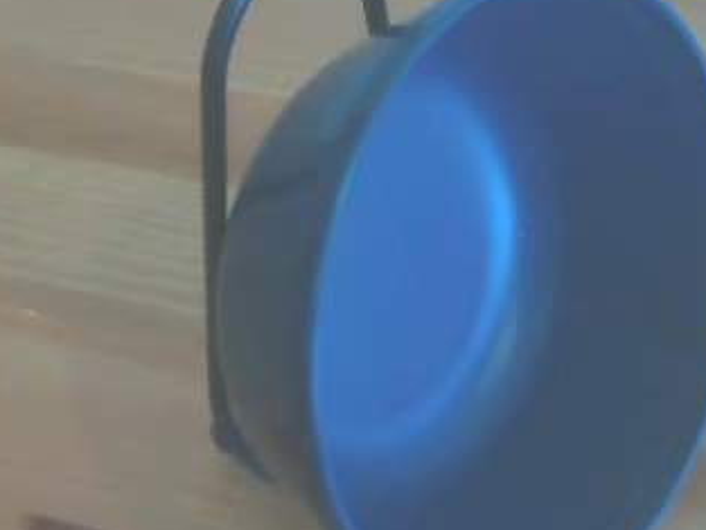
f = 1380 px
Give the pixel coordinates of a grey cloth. Grey cloth not found.
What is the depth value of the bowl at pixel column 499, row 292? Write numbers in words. Thirty-two centimetres.
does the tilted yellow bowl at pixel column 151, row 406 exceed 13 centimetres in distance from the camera Not in this picture.
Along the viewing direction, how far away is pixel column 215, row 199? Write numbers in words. Twenty-six centimetres.
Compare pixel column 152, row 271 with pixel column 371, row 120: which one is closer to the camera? Pixel column 371, row 120.
